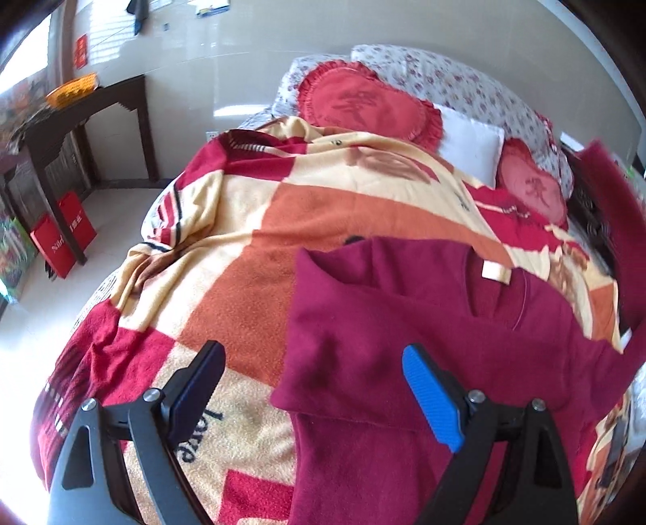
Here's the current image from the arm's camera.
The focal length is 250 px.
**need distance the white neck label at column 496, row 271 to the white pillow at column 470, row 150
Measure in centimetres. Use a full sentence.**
The segment joining the white neck label at column 496, row 271 and the white pillow at column 470, row 150 has a length of 57.6 cm.

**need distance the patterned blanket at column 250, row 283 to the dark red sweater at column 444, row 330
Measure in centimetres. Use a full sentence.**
The segment joining the patterned blanket at column 250, row 283 and the dark red sweater at column 444, row 330 has a length of 18.8 cm.

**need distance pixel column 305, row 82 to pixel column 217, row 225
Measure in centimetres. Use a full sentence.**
The segment joining pixel column 305, row 82 and pixel column 217, row 225 has a length of 68.1 cm.

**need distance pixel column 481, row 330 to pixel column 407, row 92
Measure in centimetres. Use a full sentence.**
The segment joining pixel column 481, row 330 and pixel column 407, row 92 has a length of 79.7 cm.

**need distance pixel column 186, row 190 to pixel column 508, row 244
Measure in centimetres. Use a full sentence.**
The segment joining pixel column 186, row 190 and pixel column 508, row 244 has a length of 47.1 cm.

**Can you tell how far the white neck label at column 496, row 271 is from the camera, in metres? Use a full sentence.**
Seen from the camera, the white neck label at column 496, row 271 lies at a depth of 0.229 m.

